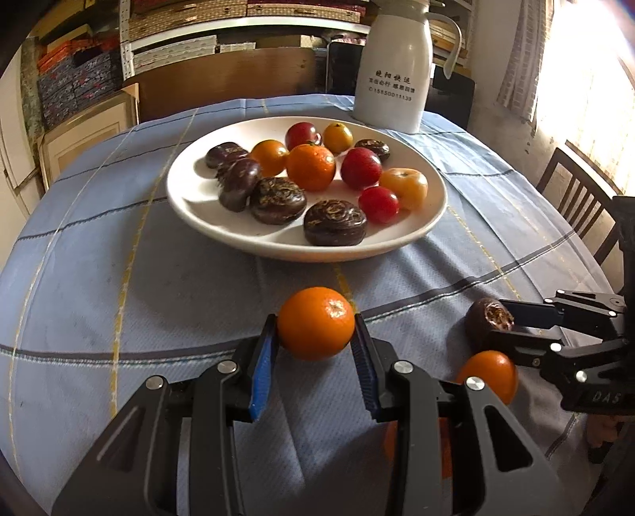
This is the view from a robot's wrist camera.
* **the larger orange fruit at (316, 319) width, estimated:** 1.3in
* **the dark chestnut-like fruit at (333, 221) ↔ the white jug at (393, 76) distance:** 13.8in
